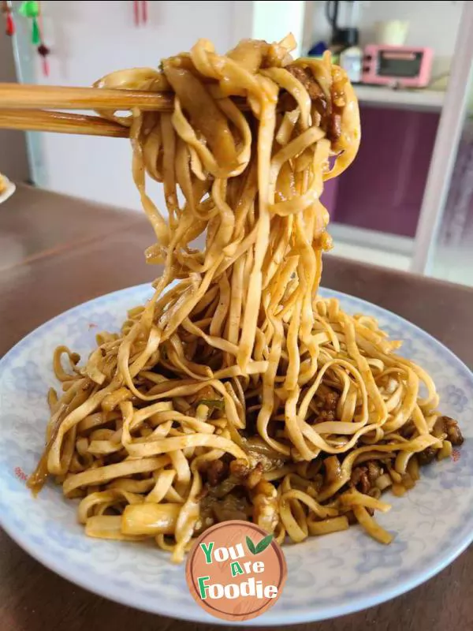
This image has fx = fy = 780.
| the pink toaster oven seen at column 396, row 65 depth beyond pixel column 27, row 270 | 6 feet |
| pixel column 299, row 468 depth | 6 feet |
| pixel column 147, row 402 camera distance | 6 feet |
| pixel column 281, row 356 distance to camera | 6 feet |
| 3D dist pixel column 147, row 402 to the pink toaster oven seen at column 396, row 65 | 9 feet |
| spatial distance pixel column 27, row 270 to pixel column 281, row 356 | 3 feet |
